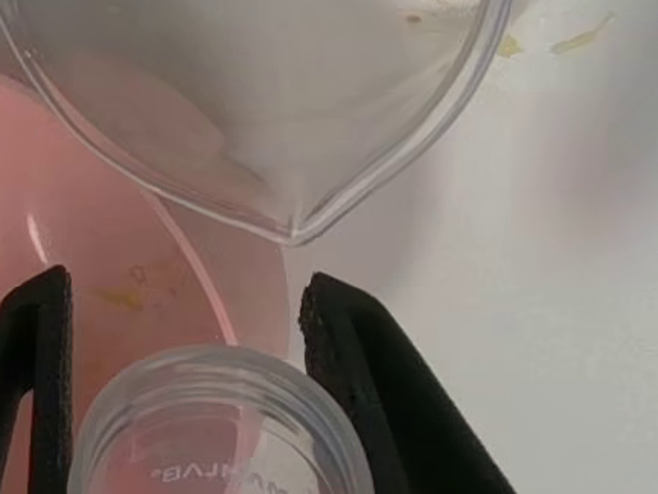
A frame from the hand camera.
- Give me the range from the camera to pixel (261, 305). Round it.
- around 23 cm
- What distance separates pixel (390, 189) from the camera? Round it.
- around 27 cm
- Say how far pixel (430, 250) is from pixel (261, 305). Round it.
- around 6 cm
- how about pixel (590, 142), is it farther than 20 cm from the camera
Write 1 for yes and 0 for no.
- 1
